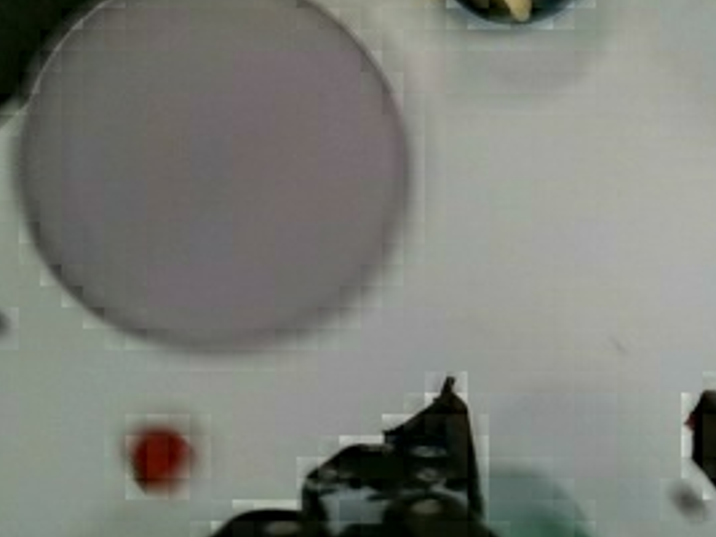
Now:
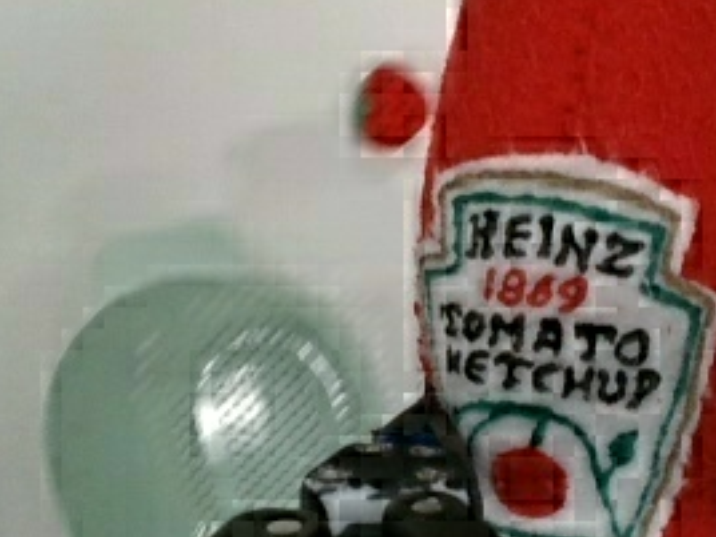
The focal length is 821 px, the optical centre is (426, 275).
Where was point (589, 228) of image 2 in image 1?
out of view
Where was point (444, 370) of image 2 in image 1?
moved
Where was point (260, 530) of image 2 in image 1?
on the gripper
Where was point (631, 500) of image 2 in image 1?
out of view
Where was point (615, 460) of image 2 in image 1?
out of view
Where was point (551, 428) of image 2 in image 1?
out of view
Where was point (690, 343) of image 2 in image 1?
out of view
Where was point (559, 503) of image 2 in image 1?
out of view
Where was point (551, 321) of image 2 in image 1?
out of view
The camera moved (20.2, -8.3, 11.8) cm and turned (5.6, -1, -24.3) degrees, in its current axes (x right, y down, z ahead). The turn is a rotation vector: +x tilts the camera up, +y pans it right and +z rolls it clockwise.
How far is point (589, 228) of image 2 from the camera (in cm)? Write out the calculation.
Same point in image 1: out of view, so can't triangulate
Depth by eye ~ 12.8 cm
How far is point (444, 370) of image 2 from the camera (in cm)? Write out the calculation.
Same point in image 1: it moved, so can't triangulate
Depth by eye ~ 14.1 cm
